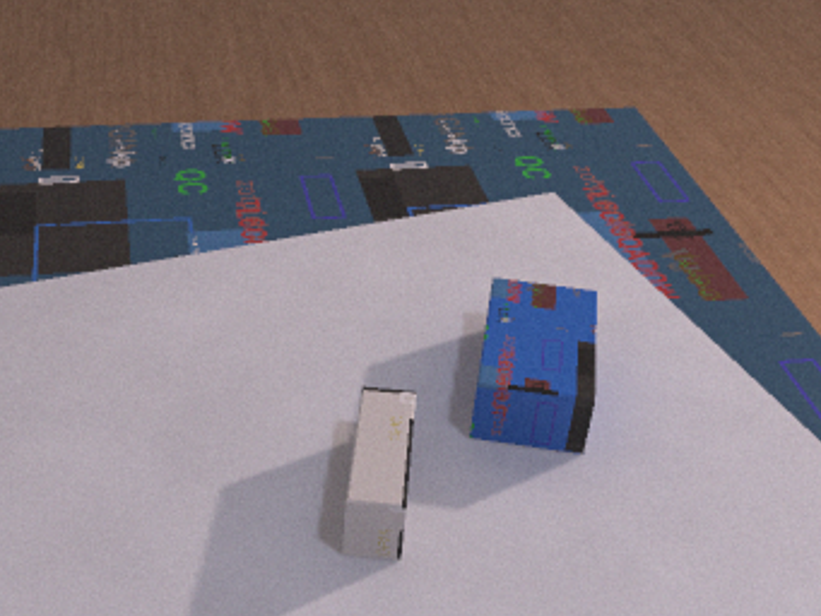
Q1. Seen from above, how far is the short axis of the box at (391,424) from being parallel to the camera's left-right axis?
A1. 0 degrees

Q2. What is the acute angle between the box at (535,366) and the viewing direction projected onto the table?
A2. 4 degrees

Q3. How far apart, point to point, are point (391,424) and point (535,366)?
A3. 6.5 cm

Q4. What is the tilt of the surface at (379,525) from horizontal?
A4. 90 degrees

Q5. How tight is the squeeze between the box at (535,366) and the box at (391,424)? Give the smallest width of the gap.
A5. 2.3 cm

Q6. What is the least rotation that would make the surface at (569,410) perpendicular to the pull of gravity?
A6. 89 degrees

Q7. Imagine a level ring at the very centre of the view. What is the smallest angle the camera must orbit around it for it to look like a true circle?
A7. 56 degrees

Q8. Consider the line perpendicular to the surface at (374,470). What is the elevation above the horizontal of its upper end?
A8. 90 degrees

